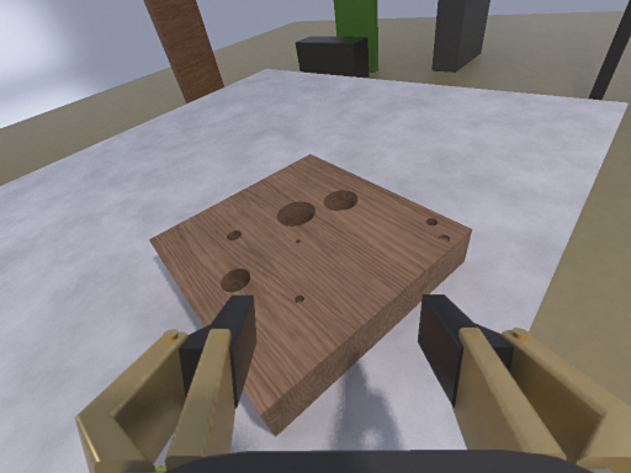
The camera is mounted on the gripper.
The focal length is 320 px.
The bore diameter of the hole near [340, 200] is 3 centimetres.
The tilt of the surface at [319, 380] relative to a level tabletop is 90°.
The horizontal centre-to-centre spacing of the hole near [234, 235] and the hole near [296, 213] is 6 centimetres.
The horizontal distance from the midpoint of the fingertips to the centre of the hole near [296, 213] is 17 centimetres.
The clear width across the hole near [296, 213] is 4 centimetres.
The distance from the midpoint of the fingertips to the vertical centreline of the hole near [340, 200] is 17 centimetres.
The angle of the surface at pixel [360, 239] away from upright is 90°.
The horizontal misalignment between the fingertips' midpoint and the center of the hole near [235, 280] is 12 centimetres.
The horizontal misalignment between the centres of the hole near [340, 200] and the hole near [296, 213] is 4 centimetres.
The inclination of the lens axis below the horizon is 42°.
